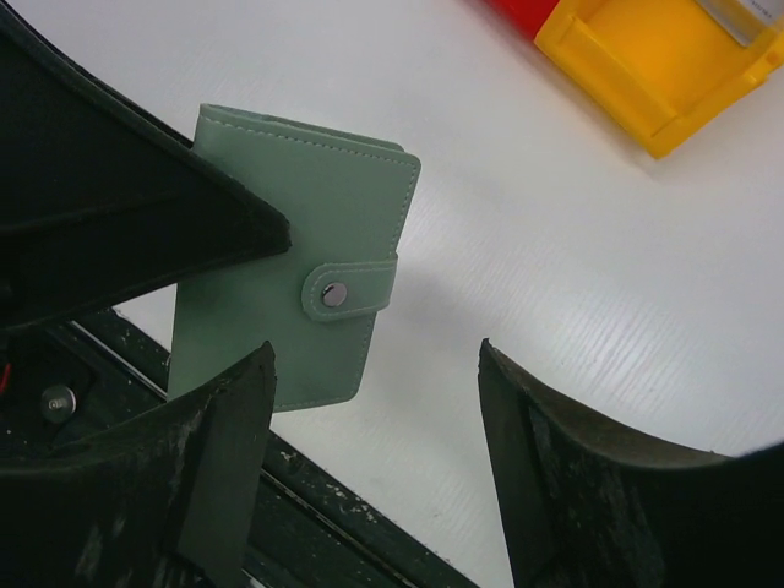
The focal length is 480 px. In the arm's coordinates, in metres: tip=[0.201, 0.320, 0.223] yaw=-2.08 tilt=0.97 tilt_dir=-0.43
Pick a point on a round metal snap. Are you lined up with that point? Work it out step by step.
Round metal snap: pixel (336, 293)
Where the gripper would land, going straight down: (418, 348)
Error right in the image ≈ -0.016 m
Error up in the image ≈ 0.023 m
Image right, in the arm's axes = (cos(yaw), sin(yaw)) = (cos(-2.08), sin(-2.08)) = (-0.487, -0.873)
Image up, in the arm's axes = (-sin(yaw), cos(yaw)) = (0.873, -0.487)
Move = error right × image right + error up × image up = -0.016 × (-0.487, -0.873) + 0.023 × (0.873, -0.487) = (0.028, 0.003) m
New position = tip + move = (0.201, 0.320) + (0.028, 0.003) = (0.229, 0.323) m
Distance to move = √(0.028² + 0.003²) = 0.028 m
Lined up (within 0.02 m)? 0.028 ≥ 0.02, so no
